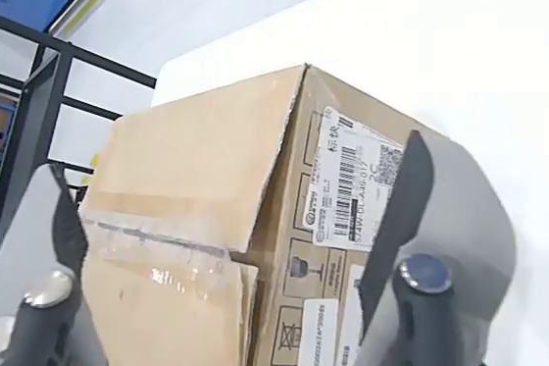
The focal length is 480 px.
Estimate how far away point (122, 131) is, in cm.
48.7
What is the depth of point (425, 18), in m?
0.42
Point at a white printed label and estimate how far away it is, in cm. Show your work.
Location: (354, 192)
Opposite edges: (338, 249), (363, 123)
Size in the image = sqrt((363 - 338)^2 + (249 - 123)^2) = 128 px
Actual size ≈ 8.1 cm
Depth = focal length * actual size / size in the image = 480 * 8.1 / 128 = 30.4 cm
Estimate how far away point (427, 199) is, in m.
0.09
